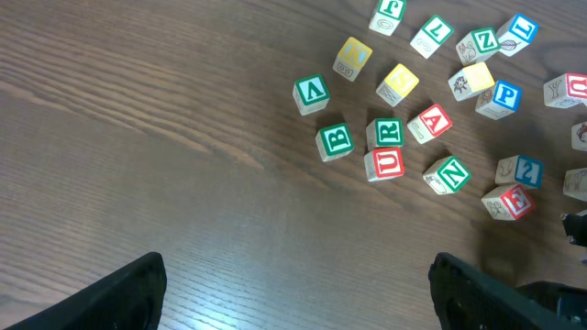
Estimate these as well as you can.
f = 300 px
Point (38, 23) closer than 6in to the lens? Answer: no
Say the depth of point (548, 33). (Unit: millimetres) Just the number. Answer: 389
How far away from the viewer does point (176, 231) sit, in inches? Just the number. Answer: 12.1
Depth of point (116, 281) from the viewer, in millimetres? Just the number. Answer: 73
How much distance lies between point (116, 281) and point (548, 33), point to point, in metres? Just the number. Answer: 0.532
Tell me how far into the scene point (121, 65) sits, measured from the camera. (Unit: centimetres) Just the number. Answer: 33.4
